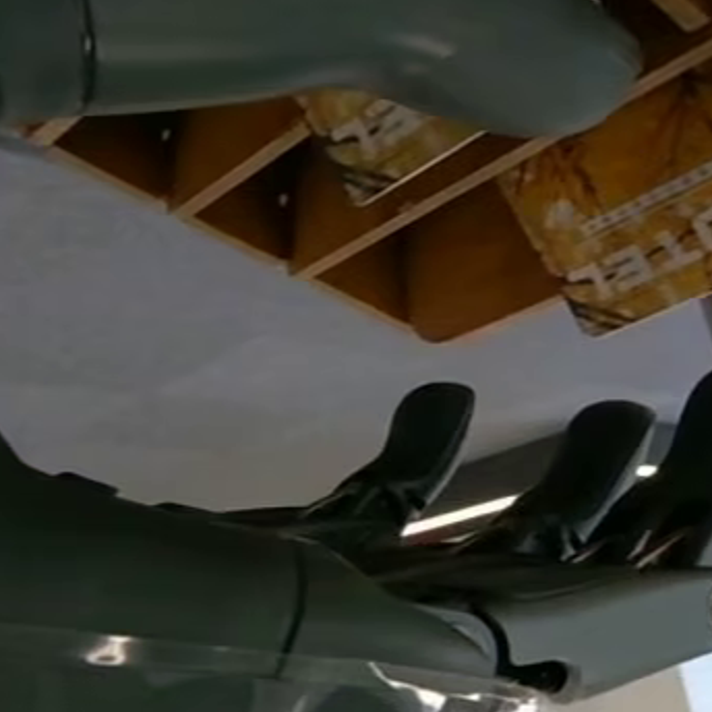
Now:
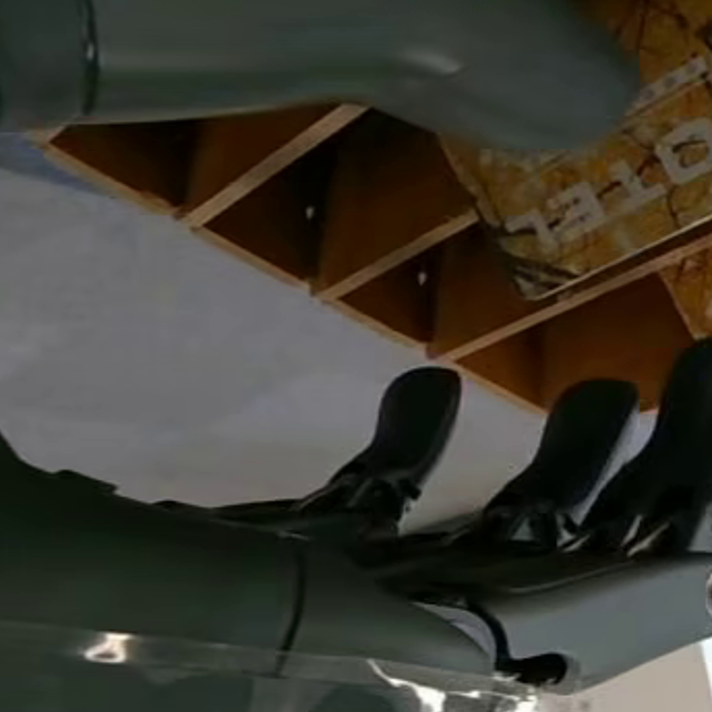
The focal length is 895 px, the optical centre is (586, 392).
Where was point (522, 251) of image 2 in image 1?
[349, 159]
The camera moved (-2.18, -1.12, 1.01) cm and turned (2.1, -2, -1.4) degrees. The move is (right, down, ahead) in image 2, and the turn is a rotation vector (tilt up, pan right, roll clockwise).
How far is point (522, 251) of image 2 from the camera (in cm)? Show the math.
Same point in image 1: (349, 159)
Lens distortion: small
With the camera's turn undone = (349, 159) rotated by (-2.1, 2, 1.4) degrees = (389, 190)
Disparity in x = 389 - 522 = -133 px
Pixels from centre = 389 - 586 = -197 px
Depth = (focal length · move right - pixels from centre · move ahead) / disparity = (895 · (-2.18) - (-197) · 1.01) / (-133) = (-1951.1 - (-198.97)) / (-133) = -1752.13 / (-133) = 13.2 cm
